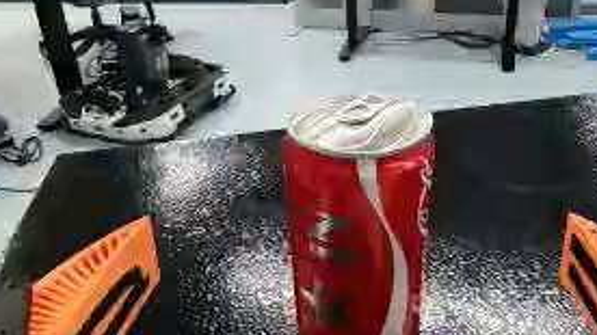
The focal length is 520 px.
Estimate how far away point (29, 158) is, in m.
1.94
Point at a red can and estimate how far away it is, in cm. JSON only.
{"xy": [360, 154], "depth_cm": 17.5}
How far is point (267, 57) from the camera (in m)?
2.97
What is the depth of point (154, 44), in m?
2.09
